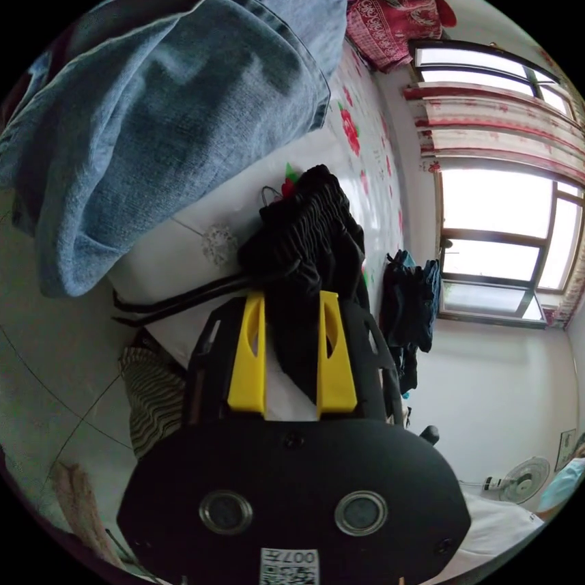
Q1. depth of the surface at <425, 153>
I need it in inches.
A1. 49.6

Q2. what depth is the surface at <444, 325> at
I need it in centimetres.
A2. 199.5

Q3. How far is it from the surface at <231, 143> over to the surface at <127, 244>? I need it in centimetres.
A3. 9.7

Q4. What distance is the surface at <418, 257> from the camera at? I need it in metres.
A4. 2.003

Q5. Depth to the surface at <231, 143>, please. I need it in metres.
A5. 0.103

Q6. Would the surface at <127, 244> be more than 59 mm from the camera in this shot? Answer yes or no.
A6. Yes

